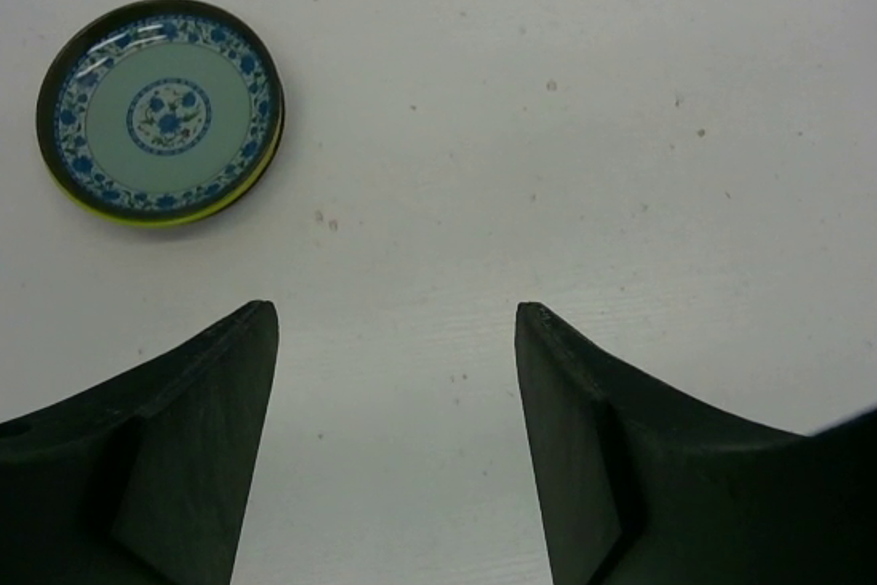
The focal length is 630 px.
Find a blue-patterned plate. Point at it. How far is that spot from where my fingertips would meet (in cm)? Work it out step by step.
Where the fingertips would meet: pixel (393, 315), depth ≈ 14.9 cm
Blue-patterned plate: pixel (160, 103), depth ≈ 40.0 cm
Ahead = object depth − fingertip depth = 40.0 − 14.9 = 25.1 cm
Right of the fingertips ≈ -16.0 cm
Down from the fingertips ≈ -10.9 cm
Total distance = √(ahead² + right² + down²) = √(25.1² + (-16.0)² + (-10.9)²) = 31.7 cm
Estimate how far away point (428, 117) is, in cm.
42.5
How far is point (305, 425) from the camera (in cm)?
37.7
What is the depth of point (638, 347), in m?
0.393
